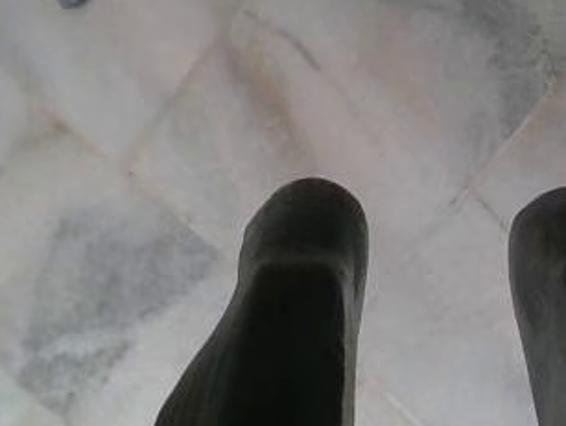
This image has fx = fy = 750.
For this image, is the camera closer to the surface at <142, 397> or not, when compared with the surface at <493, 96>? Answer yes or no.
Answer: no
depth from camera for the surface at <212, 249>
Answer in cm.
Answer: 72 cm
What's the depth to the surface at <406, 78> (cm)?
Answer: 65 cm
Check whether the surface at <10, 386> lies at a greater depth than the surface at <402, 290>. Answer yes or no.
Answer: yes
